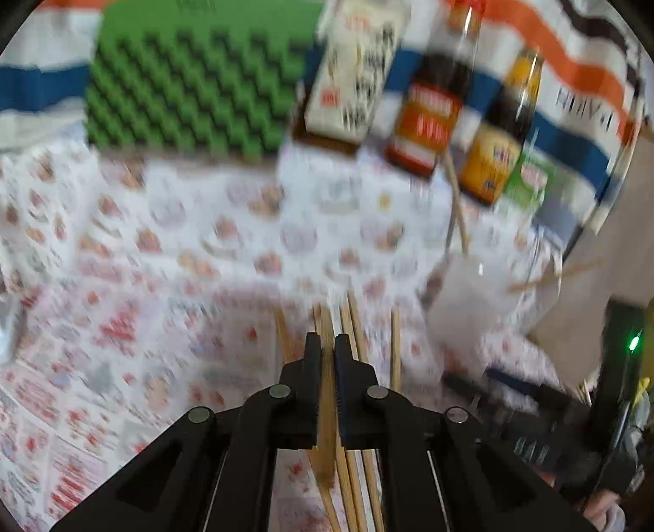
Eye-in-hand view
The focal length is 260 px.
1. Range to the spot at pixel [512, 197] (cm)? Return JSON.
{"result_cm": 30.0}
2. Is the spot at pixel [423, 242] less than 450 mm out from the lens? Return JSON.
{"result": true}
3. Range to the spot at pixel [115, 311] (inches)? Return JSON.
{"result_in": 7.4}
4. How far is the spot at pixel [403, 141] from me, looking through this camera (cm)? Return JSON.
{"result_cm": 24.4}
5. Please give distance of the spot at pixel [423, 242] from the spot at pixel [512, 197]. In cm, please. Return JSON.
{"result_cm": 17.8}
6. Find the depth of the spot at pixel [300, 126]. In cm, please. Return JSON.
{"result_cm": 21.6}
